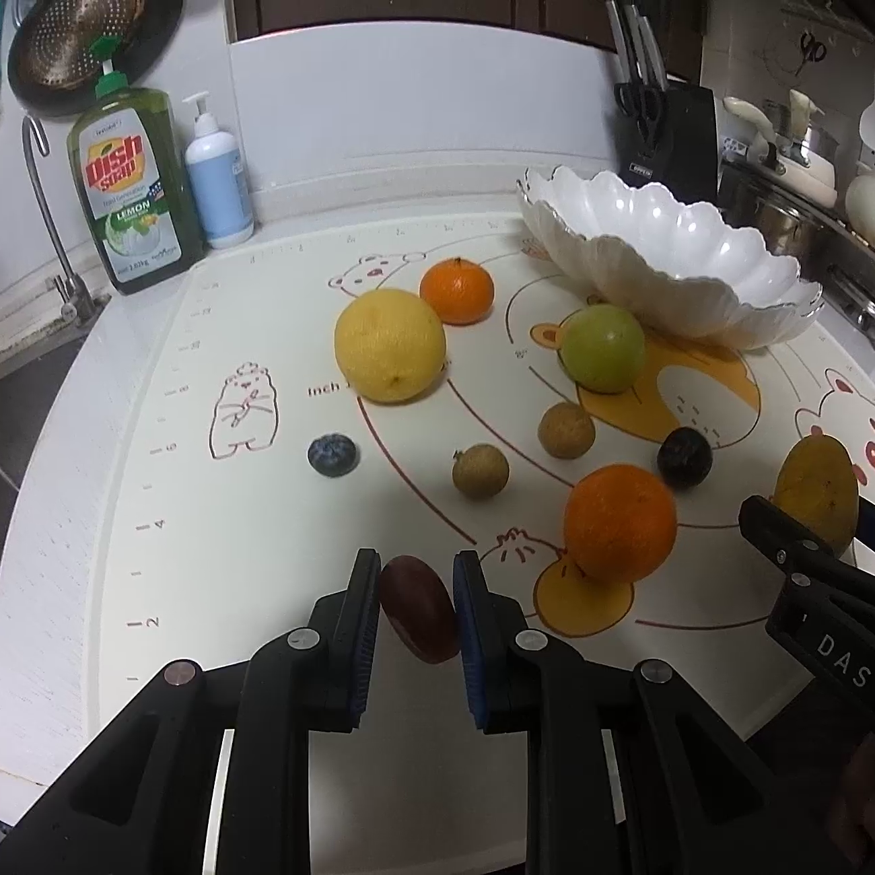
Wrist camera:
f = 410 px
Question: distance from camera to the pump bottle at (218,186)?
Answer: Approximately 323 mm.

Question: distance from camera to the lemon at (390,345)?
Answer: Approximately 175 mm.

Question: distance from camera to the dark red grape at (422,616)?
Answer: Approximately 106 mm.

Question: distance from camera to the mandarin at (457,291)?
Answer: Approximately 235 mm.

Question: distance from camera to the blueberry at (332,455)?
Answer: Approximately 176 mm.

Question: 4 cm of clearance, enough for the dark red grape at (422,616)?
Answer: Yes.

